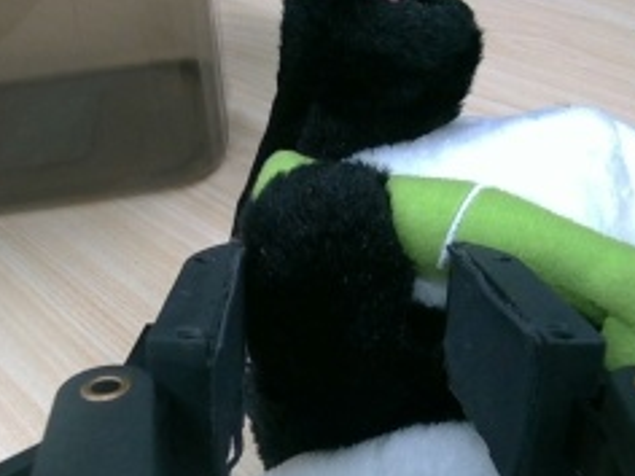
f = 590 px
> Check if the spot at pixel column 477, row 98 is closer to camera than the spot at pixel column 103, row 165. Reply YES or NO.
NO.
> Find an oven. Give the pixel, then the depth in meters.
There isn't an oven in this view.
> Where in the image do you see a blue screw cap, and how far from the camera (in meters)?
The camera can't see the blue screw cap from here.
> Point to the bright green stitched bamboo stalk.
column 614, row 281
